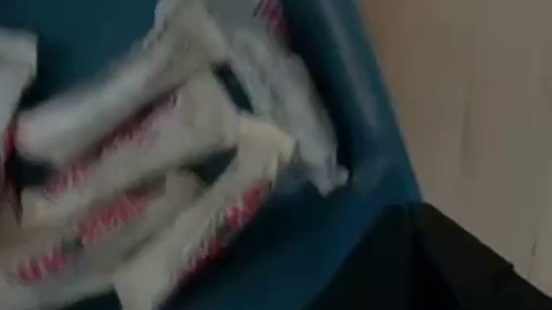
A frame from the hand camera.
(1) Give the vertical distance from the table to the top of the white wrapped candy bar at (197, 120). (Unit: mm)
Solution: 20
